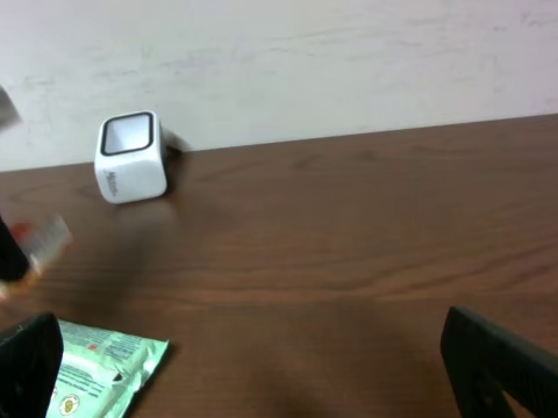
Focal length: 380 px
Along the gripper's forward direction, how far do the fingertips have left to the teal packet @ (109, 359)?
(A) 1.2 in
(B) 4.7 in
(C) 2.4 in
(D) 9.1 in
(B)
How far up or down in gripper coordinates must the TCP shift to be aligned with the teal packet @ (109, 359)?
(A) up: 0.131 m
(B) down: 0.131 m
(B)
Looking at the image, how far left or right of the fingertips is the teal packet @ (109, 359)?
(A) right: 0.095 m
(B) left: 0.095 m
(B)
